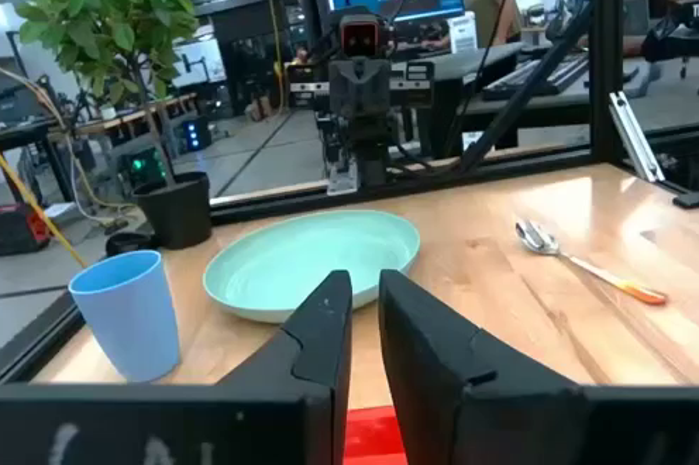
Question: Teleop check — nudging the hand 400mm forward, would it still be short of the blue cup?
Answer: no

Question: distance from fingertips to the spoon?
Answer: about 438mm

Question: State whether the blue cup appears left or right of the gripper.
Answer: left

